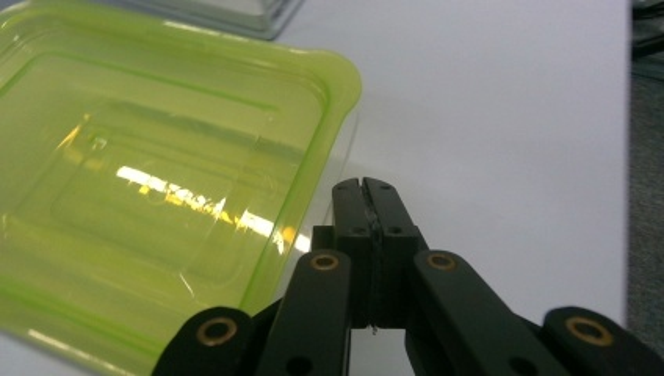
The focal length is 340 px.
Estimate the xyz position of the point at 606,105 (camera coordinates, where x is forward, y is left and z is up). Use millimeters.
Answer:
(174, -142, 42)

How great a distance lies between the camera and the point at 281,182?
0.160m

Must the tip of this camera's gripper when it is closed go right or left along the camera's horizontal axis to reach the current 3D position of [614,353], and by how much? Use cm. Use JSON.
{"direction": "right", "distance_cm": 3.2}

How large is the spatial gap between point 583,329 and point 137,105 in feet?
0.660

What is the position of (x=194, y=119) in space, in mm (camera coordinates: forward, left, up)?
(175, 70, 35)

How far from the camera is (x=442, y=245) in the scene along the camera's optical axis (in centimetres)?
14.4

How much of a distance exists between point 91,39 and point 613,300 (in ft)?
0.958

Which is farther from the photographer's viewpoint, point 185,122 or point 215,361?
point 185,122

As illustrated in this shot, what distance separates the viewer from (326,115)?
17.3 cm

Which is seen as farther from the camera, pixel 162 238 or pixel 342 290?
pixel 162 238

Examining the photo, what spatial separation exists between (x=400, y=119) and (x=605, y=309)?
116mm

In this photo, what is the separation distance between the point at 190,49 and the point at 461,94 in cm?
15.2

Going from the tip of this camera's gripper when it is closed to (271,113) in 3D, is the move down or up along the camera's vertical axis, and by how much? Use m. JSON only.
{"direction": "up", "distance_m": 0.045}

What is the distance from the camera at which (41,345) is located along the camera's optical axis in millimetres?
112

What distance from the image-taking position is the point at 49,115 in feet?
0.582

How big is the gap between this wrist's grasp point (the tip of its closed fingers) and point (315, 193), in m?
0.044

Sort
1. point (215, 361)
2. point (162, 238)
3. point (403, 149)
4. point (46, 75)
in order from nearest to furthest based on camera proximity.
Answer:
1. point (215, 361)
2. point (162, 238)
3. point (403, 149)
4. point (46, 75)

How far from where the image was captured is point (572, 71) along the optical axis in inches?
7.24

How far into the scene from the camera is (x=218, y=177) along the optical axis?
0.161m

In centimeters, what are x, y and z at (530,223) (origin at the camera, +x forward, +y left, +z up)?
(14.7, -8.6, -1.5)

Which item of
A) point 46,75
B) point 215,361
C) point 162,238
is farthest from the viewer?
point 46,75

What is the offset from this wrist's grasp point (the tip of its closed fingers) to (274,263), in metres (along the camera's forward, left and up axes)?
(0.021, 0.031, -0.023)

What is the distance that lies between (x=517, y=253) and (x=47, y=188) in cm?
21.4

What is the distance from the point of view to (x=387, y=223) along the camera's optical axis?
0.272ft

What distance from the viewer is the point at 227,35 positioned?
0.639 ft

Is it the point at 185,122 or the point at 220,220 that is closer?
the point at 220,220

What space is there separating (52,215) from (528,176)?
0.709 feet
